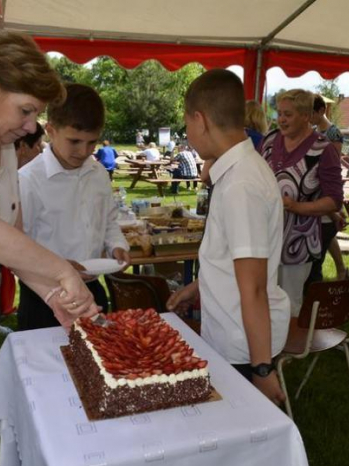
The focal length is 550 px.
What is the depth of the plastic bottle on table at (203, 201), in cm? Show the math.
Opposite edges: (204, 187), (201, 215)
True size ≈ 24.7 cm
Size in the image = √((204 − 201)² + (215 − 187)²) = 28 px
Depth = focal length × true size / size in the image = 550 × 24.7 / 28 = 485.2 cm
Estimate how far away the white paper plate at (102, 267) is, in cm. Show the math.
Opposite edges: (84, 270), (126, 263)
True size ≈ 17.7 cm
Size in the image = √((126 − 84)² + (270 − 263)²) = 43 px
Depth = focal length × true size / size in the image = 550 × 17.7 / 43 = 226.4 cm
